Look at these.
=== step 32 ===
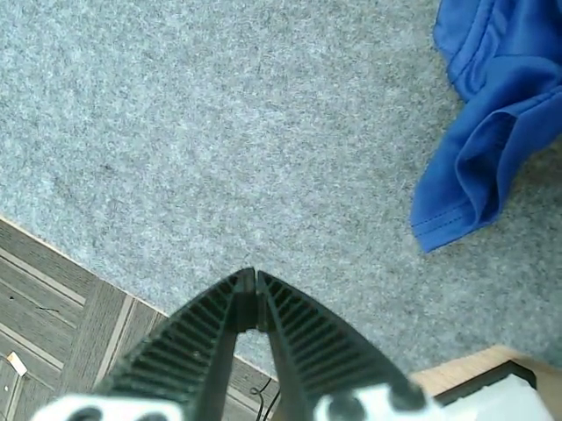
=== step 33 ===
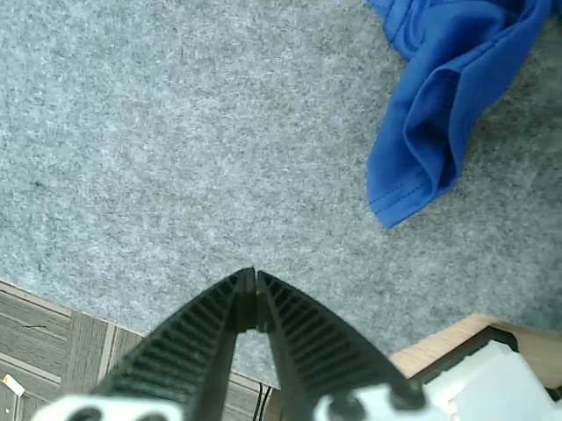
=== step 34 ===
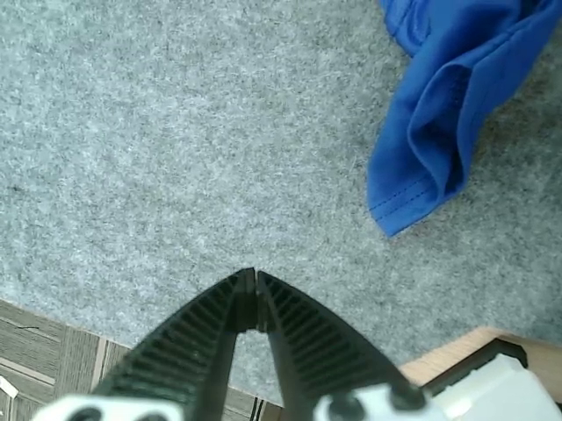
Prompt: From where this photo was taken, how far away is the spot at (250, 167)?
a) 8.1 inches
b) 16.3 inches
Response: a)

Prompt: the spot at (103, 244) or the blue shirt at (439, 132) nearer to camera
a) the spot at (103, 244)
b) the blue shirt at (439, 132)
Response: b)

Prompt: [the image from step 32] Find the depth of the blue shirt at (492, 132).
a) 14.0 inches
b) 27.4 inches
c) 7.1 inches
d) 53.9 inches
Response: c)

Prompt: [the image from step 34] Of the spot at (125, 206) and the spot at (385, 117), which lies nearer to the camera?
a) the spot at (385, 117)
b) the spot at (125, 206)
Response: a)

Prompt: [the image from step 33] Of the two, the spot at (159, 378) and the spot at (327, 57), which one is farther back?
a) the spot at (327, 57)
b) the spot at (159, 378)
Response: a)

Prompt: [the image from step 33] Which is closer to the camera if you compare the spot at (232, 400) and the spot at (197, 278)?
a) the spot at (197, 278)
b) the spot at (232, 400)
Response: a)

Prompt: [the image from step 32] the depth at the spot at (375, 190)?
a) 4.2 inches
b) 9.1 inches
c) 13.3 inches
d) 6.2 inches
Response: b)

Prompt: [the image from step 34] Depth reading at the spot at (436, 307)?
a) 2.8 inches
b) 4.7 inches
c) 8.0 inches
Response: c)

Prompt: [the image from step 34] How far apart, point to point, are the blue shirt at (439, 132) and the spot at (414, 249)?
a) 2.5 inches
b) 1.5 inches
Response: a)

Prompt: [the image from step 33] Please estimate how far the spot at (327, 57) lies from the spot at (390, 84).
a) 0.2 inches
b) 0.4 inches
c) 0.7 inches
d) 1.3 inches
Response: d)

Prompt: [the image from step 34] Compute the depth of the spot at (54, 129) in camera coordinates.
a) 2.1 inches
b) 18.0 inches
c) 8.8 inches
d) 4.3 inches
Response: c)

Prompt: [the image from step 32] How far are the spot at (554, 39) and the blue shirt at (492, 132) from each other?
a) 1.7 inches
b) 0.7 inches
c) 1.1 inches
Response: a)

